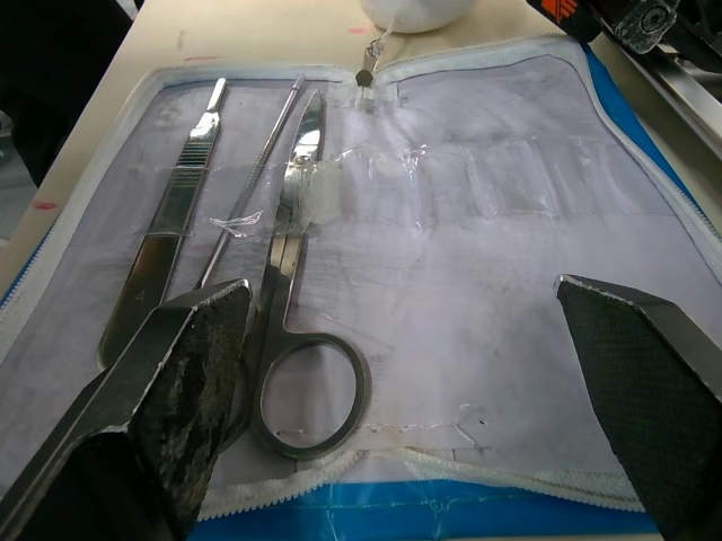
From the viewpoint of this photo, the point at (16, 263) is 13 centimetres away.
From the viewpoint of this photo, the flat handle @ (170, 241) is 12 centimetres away.
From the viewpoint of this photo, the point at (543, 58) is 18 centimetres away.
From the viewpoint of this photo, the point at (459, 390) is 9 centimetres away.
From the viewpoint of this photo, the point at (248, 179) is 14 centimetres away.
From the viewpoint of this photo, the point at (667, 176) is 13 centimetres away.
